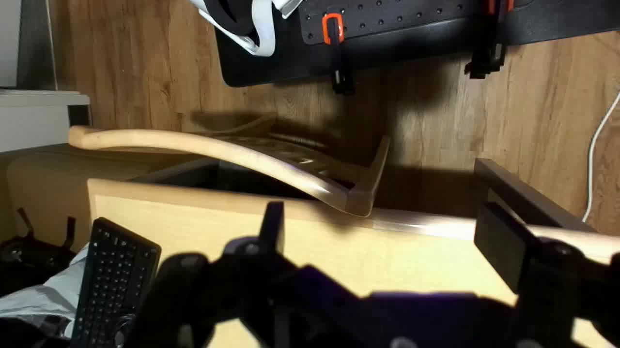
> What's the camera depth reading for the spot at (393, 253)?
0.557 meters
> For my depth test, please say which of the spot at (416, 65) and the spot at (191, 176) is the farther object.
The spot at (416, 65)
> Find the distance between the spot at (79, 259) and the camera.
0.748 meters
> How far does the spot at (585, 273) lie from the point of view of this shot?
0.109 meters
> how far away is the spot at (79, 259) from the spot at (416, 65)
1.079 meters
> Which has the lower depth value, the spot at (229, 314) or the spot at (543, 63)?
The spot at (229, 314)
